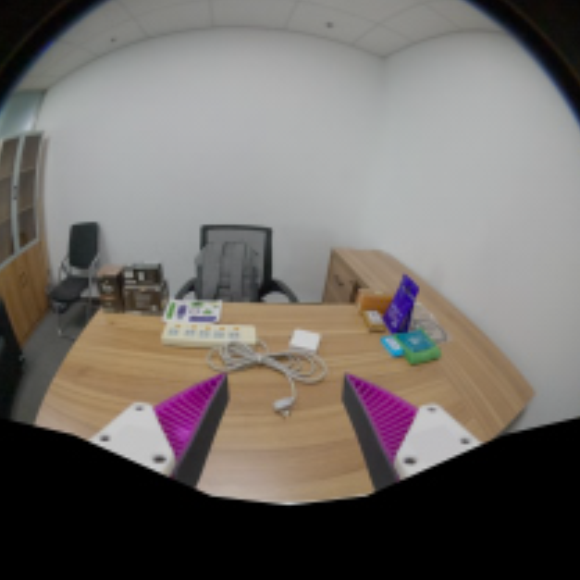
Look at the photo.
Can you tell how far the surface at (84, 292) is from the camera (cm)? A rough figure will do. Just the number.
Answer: 149
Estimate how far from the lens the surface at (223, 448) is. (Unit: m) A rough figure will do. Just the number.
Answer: 0.38
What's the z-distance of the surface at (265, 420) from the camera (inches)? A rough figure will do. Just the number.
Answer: 18
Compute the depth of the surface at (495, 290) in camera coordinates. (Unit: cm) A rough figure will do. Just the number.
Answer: 84
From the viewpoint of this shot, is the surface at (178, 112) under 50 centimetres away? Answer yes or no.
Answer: no
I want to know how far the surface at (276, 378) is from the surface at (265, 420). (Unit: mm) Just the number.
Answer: 127
